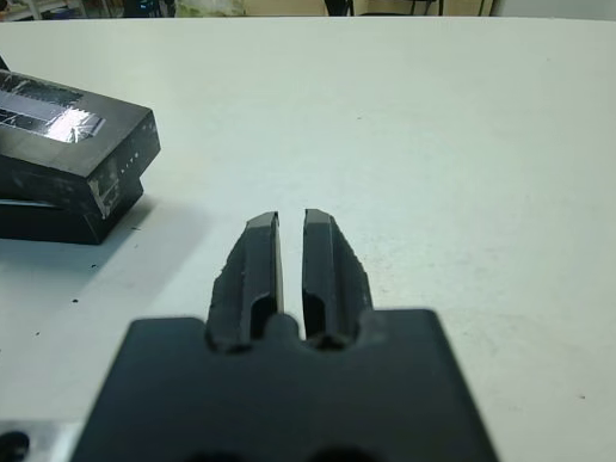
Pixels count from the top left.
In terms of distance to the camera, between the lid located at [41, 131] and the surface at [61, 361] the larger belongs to the lid located at [41, 131].
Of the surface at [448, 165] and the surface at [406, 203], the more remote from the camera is the surface at [448, 165].
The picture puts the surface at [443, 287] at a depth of 152 mm.
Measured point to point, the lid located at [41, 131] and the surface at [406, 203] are 180 mm apart.
